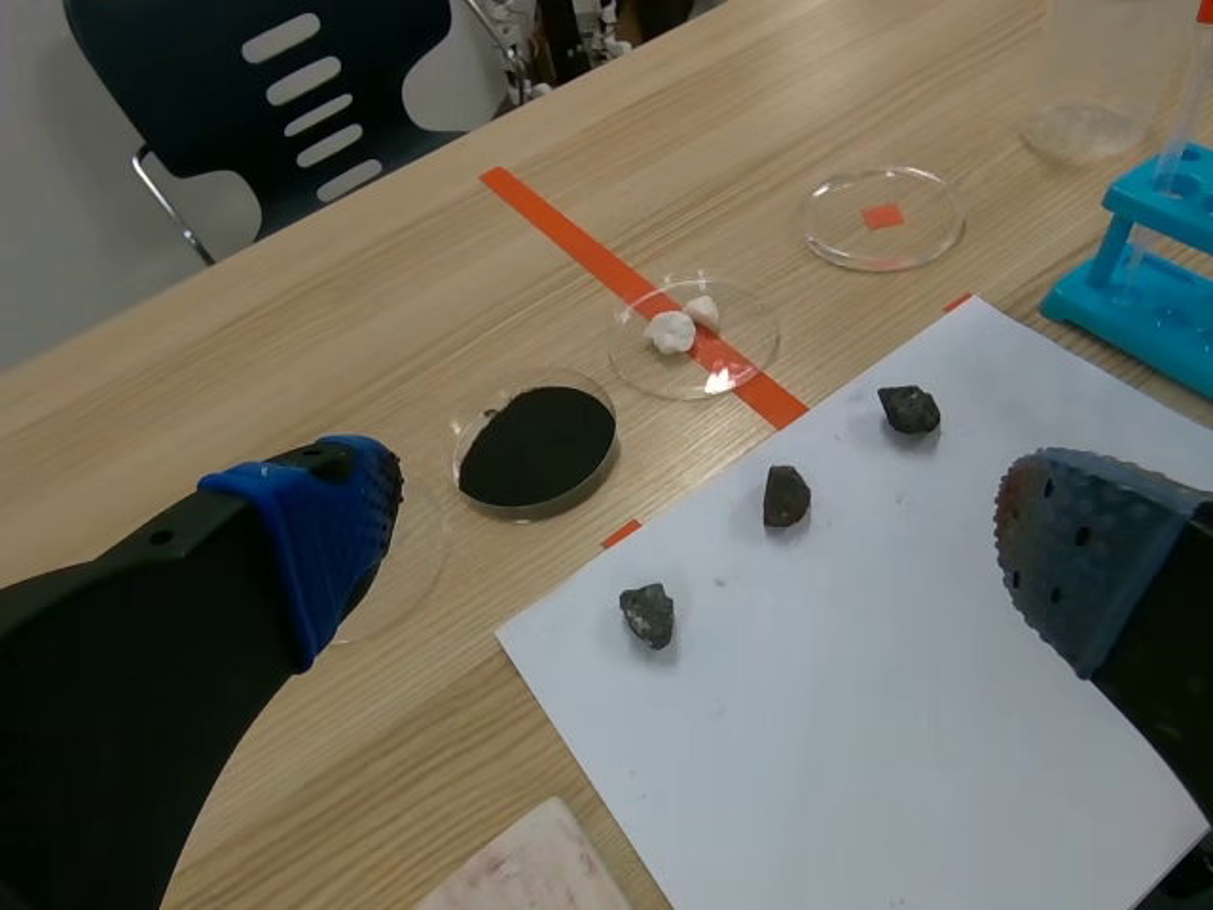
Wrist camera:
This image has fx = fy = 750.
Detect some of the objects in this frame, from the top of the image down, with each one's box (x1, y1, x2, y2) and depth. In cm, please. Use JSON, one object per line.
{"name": "black chair", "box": [64, 0, 457, 265], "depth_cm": 99.9}
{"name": "clear plastic cup", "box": [1023, 0, 1200, 163], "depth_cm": 40.8}
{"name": "blue test tube rack", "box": [1042, 144, 1213, 396], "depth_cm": 34.4}
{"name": "clear petri dish", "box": [800, 167, 965, 271], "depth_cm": 43.7}
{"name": "clear petri dish", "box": [608, 271, 779, 400], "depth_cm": 39.7}
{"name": "white stone", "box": [682, 296, 720, 332], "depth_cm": 40.1}
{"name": "white paper sheet", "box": [498, 300, 1213, 910], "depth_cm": 28.5}
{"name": "white stone", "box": [644, 311, 696, 355], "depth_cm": 39.3}
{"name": "petri dish with black powder", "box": [453, 370, 618, 521], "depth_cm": 37.4}
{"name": "dark rock", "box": [878, 385, 940, 434], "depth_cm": 33.2}
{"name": "dark rock", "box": [764, 466, 811, 529], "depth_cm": 32.0}
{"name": "clear petri dish", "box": [334, 468, 447, 645], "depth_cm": 34.7}
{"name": "dark rock", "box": [620, 584, 675, 650], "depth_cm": 29.4}

